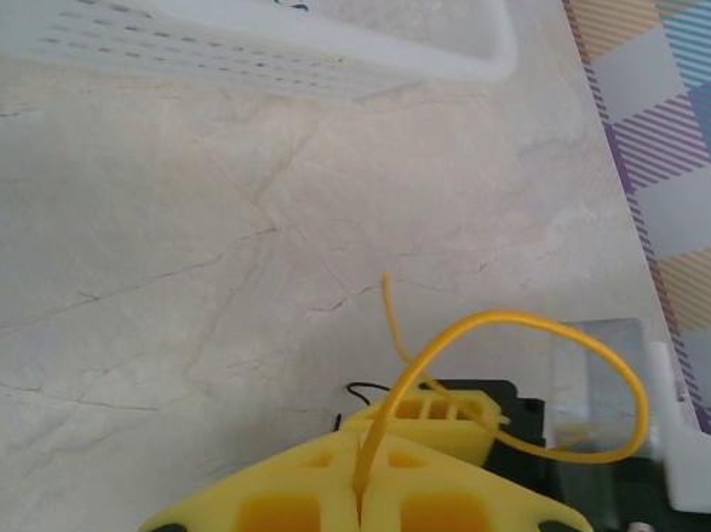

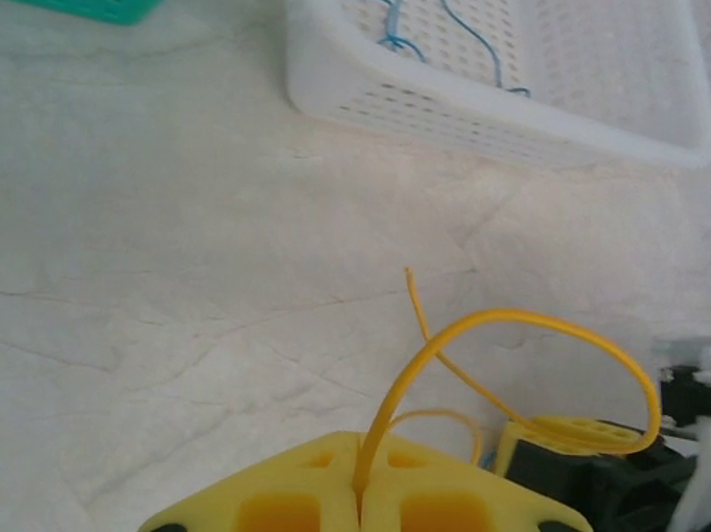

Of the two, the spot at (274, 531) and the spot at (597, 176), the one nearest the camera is the spot at (274, 531).
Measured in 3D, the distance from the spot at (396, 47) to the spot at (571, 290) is 8 inches.
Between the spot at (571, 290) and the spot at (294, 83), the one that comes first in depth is the spot at (294, 83).
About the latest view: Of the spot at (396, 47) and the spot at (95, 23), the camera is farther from the spot at (396, 47).
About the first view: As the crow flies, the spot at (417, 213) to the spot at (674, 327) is 18 inches.
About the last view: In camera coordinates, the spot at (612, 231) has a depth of 17 inches.
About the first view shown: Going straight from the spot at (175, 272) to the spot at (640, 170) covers 24 inches.
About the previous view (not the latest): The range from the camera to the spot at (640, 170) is 26 inches.
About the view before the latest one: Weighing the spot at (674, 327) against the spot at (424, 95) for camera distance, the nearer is the spot at (424, 95).
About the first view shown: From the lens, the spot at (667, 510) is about 5 inches away.
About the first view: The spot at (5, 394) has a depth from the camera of 8 inches.
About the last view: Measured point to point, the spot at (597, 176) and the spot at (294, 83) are 10 inches apart.
